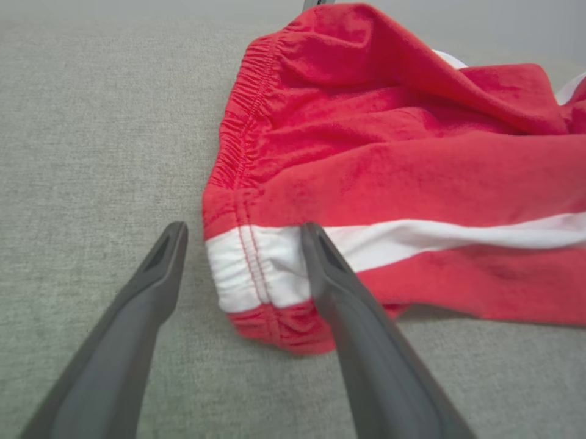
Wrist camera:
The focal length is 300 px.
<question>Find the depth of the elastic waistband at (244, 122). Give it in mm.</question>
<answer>Roughly 160 millimetres.</answer>
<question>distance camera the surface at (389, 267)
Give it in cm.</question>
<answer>Looks like 13 centimetres.</answer>
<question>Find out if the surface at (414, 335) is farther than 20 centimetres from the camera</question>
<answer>nope</answer>
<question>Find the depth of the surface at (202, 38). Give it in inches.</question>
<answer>Maybe 10 inches.</answer>
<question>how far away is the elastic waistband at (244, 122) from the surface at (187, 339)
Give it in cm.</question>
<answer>Estimated: 11 centimetres.</answer>
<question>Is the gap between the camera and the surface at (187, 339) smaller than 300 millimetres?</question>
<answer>yep</answer>
